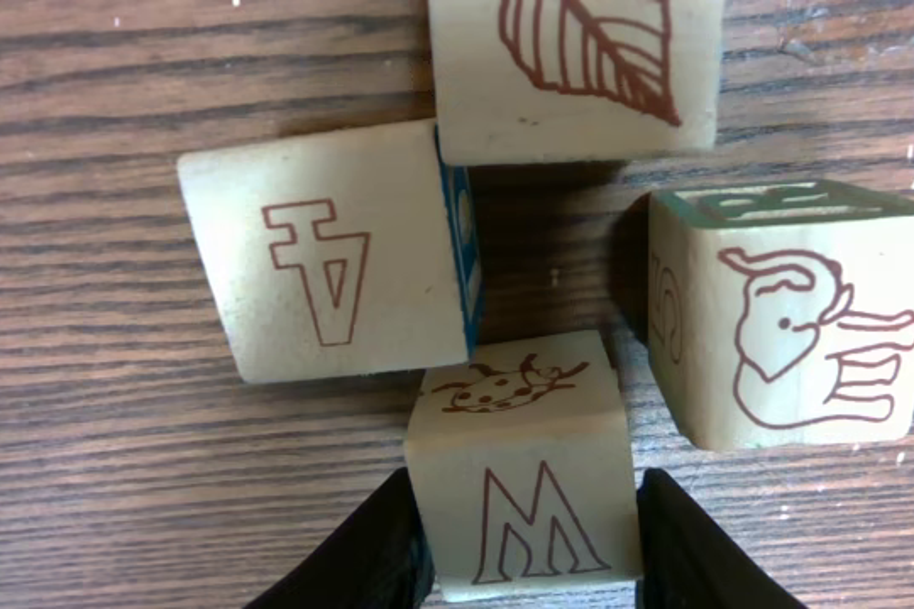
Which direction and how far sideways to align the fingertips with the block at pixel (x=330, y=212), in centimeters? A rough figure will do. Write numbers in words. two centimetres to the left
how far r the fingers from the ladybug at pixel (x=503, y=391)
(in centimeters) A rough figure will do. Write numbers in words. two centimetres
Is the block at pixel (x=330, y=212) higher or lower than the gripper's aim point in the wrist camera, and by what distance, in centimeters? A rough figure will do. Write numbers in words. five centimetres up
